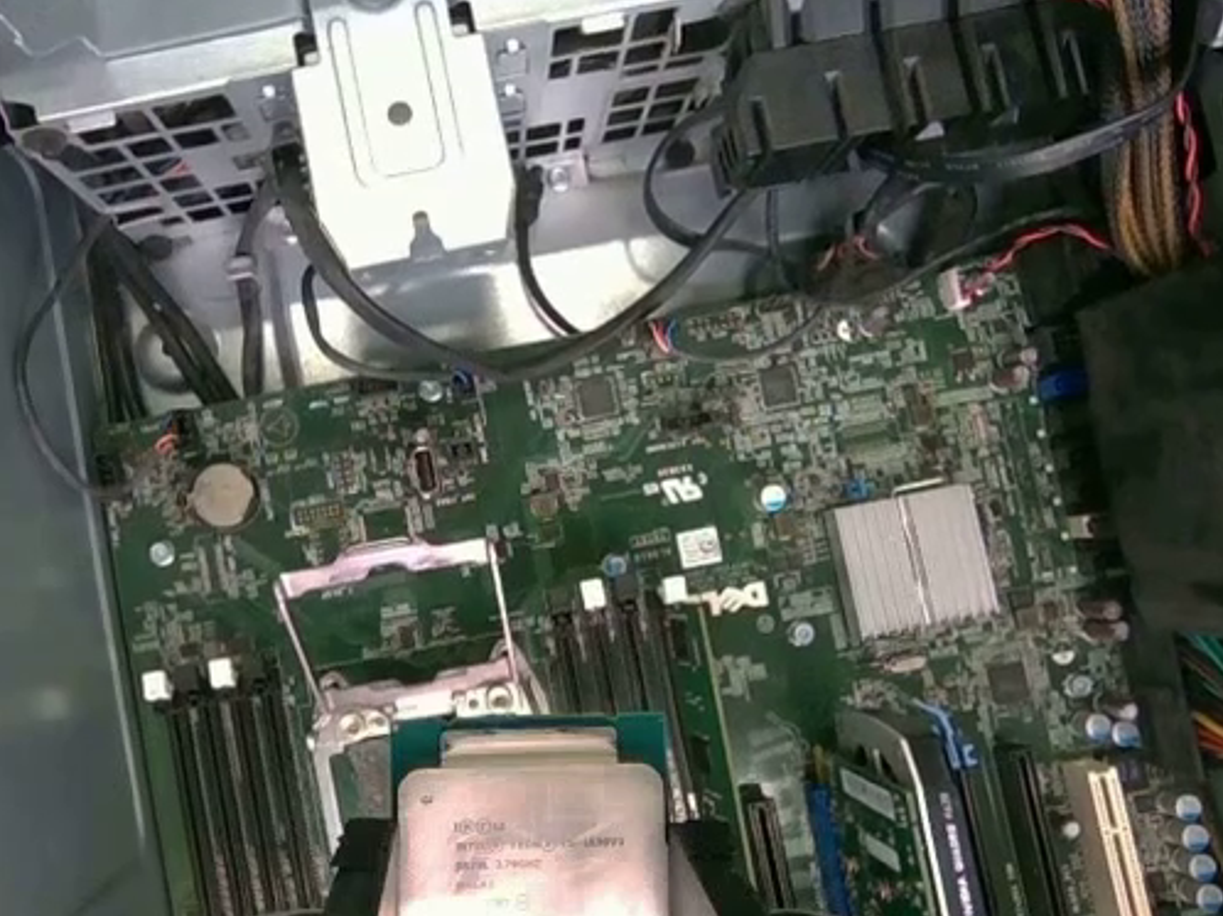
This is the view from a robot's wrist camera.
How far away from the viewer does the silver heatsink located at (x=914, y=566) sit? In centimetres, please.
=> 29.9
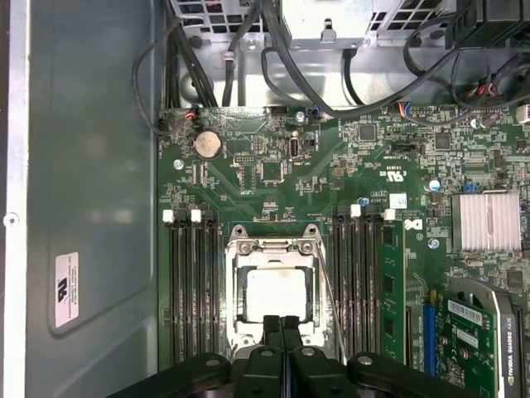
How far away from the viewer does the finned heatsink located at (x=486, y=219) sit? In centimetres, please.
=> 23.9
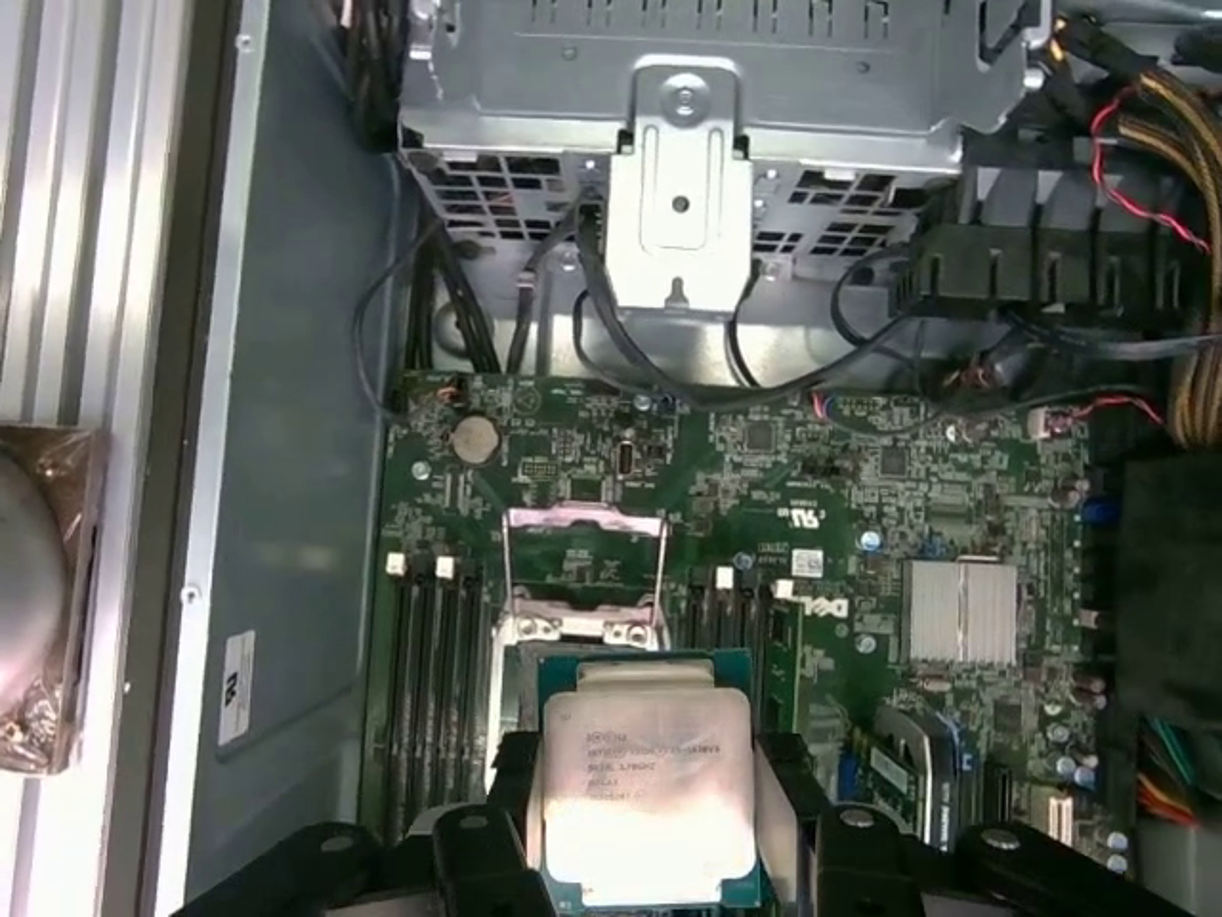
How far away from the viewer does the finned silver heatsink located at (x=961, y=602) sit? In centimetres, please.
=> 31.3
